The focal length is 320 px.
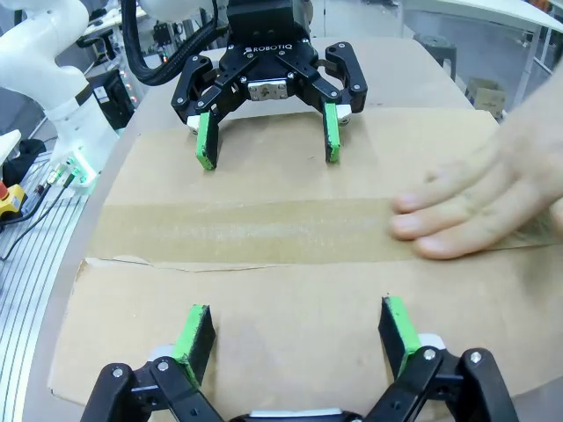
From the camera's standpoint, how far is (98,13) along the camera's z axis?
117.02 inches

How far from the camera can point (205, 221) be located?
0.644 ft

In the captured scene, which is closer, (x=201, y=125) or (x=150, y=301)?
(x=150, y=301)

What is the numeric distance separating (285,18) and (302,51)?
3.3 centimetres

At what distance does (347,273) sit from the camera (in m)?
0.16

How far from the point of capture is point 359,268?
166 millimetres

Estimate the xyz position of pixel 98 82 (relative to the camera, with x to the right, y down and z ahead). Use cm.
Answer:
(-119.2, -86.0, 165.9)

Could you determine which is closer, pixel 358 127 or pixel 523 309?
pixel 523 309

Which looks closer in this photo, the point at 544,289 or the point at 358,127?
the point at 544,289

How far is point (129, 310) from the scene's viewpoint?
0.516 feet

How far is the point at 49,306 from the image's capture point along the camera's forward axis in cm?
28.7

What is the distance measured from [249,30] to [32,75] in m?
0.46

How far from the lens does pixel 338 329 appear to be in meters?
0.14

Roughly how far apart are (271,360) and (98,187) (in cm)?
39.1

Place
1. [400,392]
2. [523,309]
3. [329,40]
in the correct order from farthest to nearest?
[329,40] → [523,309] → [400,392]

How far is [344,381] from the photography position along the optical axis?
125 mm

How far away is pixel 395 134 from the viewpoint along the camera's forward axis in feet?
0.82

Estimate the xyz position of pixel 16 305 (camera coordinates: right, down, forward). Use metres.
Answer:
(-0.525, 0.171, 0.445)

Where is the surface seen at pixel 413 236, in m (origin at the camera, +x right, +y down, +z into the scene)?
(0.078, 0.011, 0.184)

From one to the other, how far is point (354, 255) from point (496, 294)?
85 mm

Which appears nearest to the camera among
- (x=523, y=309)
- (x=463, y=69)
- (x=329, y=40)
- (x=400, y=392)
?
(x=400, y=392)

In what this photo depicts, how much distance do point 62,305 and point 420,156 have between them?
38.9cm

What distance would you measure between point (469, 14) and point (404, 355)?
1.57 m
